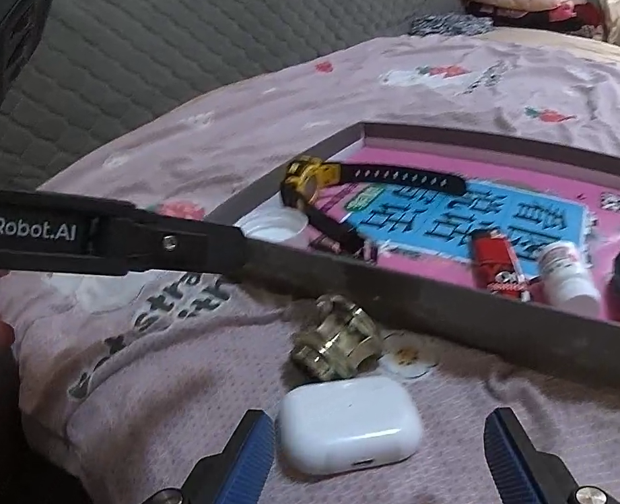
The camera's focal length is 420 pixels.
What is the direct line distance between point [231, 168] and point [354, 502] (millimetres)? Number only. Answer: 364
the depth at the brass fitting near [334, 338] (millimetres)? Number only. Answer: 192
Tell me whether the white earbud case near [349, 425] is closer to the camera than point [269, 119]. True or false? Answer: true
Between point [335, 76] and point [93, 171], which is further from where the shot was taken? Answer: point [335, 76]
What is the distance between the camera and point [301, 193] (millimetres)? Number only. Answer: 288
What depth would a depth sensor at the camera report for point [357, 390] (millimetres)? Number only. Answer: 170
